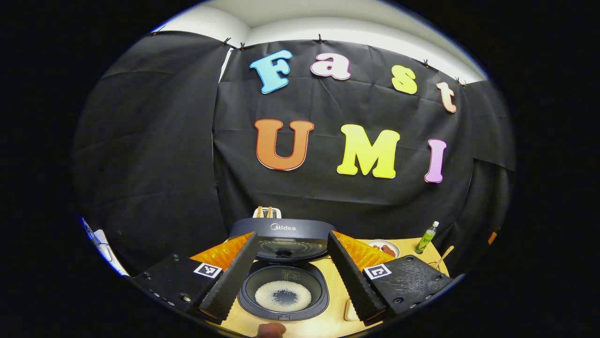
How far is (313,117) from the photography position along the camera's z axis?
73.4 cm

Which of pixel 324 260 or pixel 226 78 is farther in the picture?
pixel 226 78

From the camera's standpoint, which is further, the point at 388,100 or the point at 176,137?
the point at 388,100

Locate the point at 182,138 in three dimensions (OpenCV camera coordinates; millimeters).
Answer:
(-593, -183, 578)

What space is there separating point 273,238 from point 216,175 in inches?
32.67

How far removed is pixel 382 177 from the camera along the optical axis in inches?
28.30

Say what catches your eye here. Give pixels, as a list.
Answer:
- dark rice cooker [283, 290]

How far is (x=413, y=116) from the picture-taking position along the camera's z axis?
2.051ft

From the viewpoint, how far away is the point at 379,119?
2.197 feet

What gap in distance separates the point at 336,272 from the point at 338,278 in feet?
0.109

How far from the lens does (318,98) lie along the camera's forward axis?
0.707 meters

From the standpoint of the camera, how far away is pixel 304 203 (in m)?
0.786

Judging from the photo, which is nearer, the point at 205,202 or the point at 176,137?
the point at 176,137

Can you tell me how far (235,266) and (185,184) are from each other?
2.585 feet

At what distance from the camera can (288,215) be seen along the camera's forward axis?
0.804 m

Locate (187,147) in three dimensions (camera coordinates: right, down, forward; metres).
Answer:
(-0.582, -0.137, 0.617)

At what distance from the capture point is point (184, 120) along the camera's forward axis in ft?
1.839

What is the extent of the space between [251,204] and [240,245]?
31.08 inches
